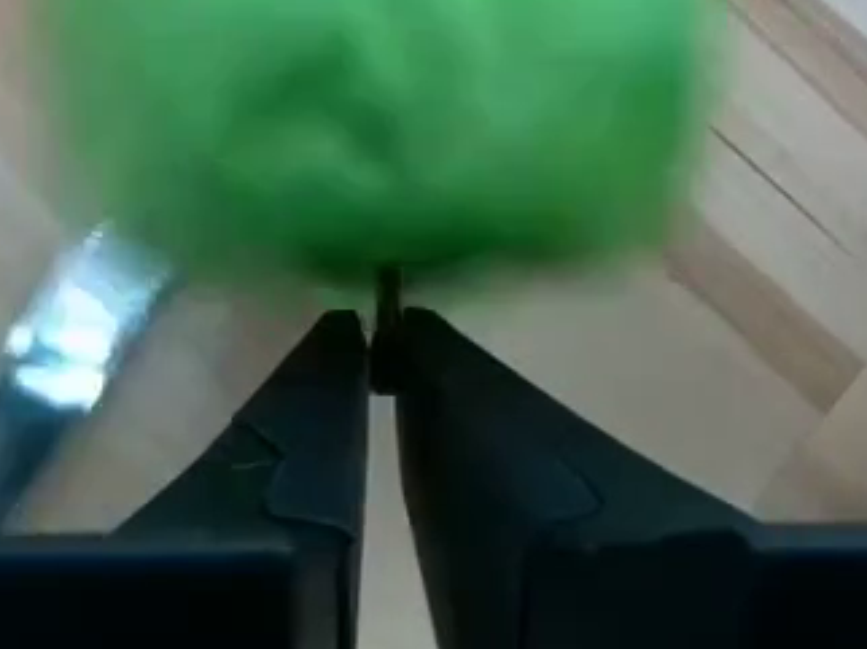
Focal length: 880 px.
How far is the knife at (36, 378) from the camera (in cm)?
14.2
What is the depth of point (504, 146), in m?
0.104
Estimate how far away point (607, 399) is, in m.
0.142
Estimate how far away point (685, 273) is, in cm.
14.4
